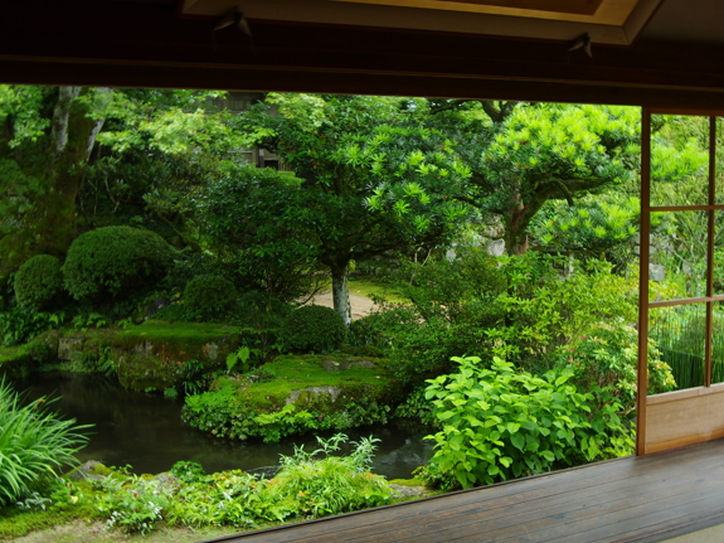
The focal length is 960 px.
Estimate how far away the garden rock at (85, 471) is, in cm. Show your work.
Edges: (67, 476), (104, 466)
True span ≈ 24.6 cm
Span in the image = √((104 − 67)² + (476 − 466)²) = 38 px
Depth = focal length × true span ÷ span in the image = 960 × 24.6 ÷ 38 = 621.5 cm
